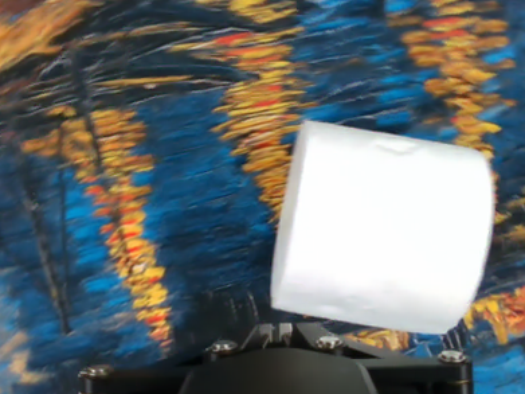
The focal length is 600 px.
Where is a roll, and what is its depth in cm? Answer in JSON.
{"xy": [387, 219], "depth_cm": 32.7}
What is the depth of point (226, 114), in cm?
42.3
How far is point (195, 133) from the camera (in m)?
0.42
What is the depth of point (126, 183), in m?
0.42
